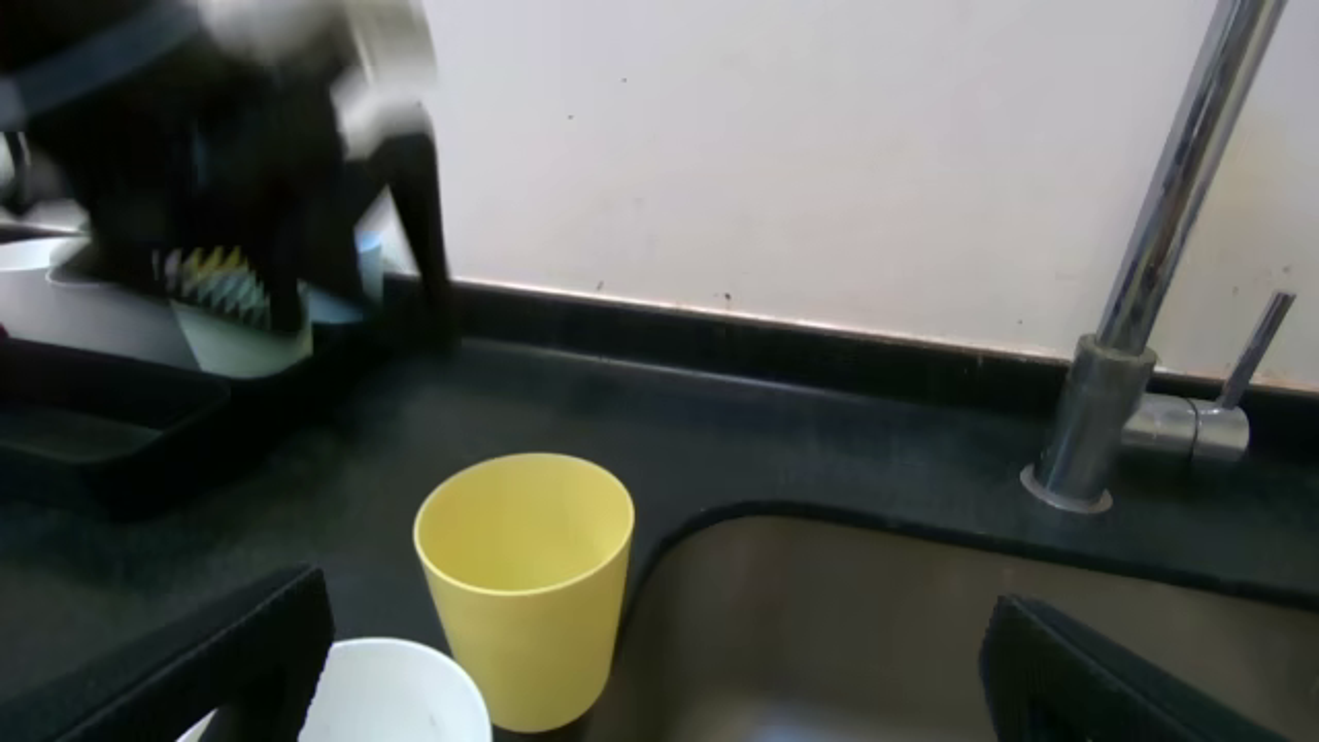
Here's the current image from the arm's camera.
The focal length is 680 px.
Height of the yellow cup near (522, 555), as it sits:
82 millimetres.
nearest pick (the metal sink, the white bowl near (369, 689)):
The white bowl.
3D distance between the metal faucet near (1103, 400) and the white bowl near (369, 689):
363 millimetres.
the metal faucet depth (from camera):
347 millimetres.
